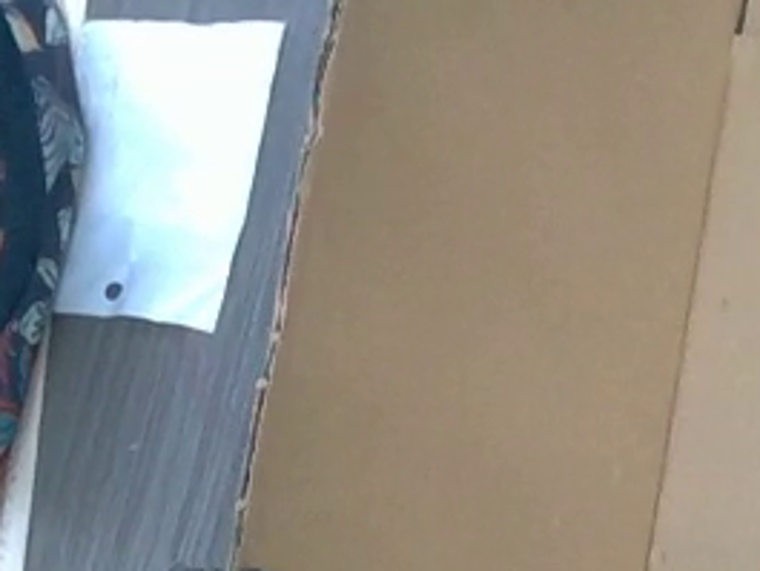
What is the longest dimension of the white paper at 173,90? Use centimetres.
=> 12.3
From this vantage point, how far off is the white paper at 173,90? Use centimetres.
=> 44.9
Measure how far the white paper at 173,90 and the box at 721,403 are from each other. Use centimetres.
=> 24.3
